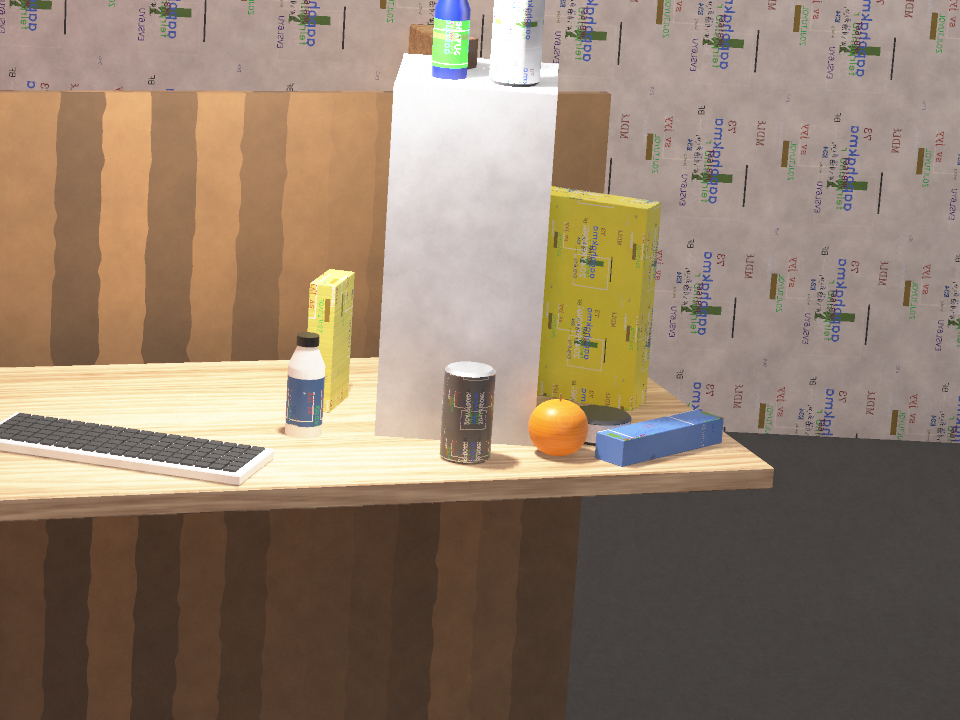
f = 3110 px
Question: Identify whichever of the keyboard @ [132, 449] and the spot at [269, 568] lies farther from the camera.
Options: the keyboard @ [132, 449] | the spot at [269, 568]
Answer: the spot at [269, 568]

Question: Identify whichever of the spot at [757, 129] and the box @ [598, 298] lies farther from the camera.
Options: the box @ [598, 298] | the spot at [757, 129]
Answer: the spot at [757, 129]

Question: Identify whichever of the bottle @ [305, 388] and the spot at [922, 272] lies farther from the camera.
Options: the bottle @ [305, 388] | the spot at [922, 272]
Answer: the spot at [922, 272]

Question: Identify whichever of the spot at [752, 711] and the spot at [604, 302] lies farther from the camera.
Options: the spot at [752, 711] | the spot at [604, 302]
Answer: the spot at [752, 711]

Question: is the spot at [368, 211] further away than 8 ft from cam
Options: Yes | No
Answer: Yes

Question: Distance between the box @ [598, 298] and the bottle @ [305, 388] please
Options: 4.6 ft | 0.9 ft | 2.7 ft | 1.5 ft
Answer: 1.5 ft

